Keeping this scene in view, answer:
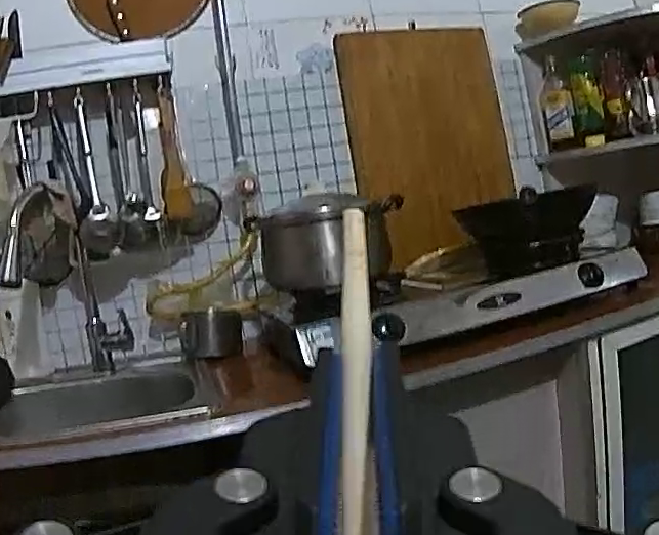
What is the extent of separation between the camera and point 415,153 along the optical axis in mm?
1527

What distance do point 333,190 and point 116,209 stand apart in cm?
51.9

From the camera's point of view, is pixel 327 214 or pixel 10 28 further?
pixel 10 28

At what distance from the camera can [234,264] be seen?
1401mm

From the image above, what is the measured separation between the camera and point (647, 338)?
1074 millimetres

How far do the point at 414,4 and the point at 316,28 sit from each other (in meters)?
0.287

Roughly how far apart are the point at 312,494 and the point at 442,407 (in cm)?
97.7

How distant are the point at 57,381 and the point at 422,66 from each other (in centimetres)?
114.0

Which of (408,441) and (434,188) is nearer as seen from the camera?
(408,441)

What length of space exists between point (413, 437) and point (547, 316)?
3.505 ft

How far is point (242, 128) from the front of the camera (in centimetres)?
142.9

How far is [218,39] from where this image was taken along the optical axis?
1.395m

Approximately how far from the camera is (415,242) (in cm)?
152.3

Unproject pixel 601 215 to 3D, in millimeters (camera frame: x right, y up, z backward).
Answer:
(697, 122, -1515)

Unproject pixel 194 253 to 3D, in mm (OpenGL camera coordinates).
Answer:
(-303, 28, -1394)

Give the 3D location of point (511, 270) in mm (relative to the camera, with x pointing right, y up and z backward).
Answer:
(363, -9, -1226)

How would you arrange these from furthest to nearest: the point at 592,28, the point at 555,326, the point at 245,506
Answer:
1. the point at 592,28
2. the point at 555,326
3. the point at 245,506

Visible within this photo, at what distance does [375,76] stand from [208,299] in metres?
0.671

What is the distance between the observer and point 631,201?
65.90 inches

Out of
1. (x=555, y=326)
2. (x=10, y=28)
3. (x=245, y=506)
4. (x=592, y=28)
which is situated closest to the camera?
(x=245, y=506)

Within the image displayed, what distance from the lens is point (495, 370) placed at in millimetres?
1049

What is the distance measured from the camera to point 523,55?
1632mm
